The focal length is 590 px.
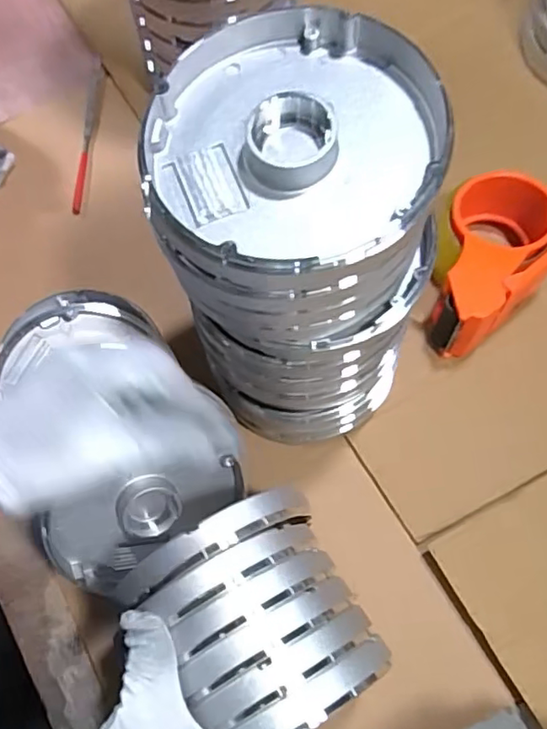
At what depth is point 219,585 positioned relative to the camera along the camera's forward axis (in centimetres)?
29.6

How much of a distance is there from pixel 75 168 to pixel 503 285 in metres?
0.382

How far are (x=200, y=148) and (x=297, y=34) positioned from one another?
0.240 feet

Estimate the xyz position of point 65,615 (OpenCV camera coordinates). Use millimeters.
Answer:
(-159, 193, 412)

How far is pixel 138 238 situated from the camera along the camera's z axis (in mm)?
513

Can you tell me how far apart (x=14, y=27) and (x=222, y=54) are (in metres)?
0.439

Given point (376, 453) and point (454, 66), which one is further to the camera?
point (454, 66)

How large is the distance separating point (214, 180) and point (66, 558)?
0.824ft

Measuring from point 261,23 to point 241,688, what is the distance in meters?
0.326

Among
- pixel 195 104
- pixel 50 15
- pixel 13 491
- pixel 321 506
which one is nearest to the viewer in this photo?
pixel 13 491

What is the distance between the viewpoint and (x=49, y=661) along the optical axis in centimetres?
39.9

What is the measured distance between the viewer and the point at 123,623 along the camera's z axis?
279 millimetres

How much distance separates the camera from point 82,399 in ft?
0.857

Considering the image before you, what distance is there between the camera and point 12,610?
0.413 metres

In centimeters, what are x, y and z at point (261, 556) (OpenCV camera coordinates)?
(-0.7, 10.7, 30.9)

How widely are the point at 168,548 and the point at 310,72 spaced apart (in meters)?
0.250

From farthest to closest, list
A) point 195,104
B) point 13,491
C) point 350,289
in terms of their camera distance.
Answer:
point 195,104, point 350,289, point 13,491

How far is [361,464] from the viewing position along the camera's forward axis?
1.494 feet

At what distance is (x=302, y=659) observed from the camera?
28.6 cm

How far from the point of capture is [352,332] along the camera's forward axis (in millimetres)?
330

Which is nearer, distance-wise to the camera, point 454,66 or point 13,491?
point 13,491

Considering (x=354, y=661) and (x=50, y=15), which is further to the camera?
(x=50, y=15)

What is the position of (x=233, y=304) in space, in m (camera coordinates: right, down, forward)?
(-0.022, -0.026, 0.300)
